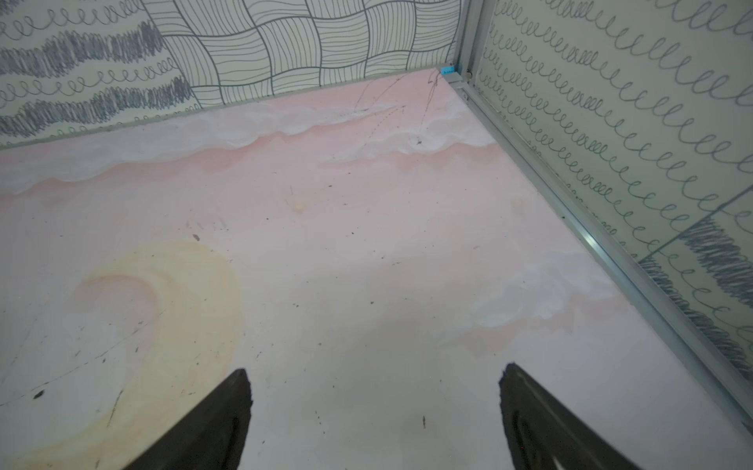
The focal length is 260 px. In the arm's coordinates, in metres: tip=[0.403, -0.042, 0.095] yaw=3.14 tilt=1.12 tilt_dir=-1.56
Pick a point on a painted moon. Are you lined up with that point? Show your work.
Painted moon: pixel (196, 293)
Going straight down, the gripper lands at: (376, 407)
Error right in the picture ≈ -0.137 m
Error up in the picture ≈ 0.068 m
Picture right, in the arm's axes = (cos(yaw), sin(yaw)) = (cos(3.14), sin(3.14)) = (-1.000, 0.002)
Picture up, in the arm's axes = (-sin(yaw), cos(yaw)) = (-0.002, -1.000)
Move = error right × picture right + error up × picture up = -0.137 × (-1.000, 0.002) + 0.068 × (-0.002, -1.000) = (0.137, -0.068) m
Goal = tip + move = (0.403, -0.042) + (0.137, -0.068) = (0.540, -0.110) m
Distance to move = √(0.137² + (-0.068)²) = 0.153 m
Lined up (within 0.02 m)? 0.153 ≥ 0.02, so no
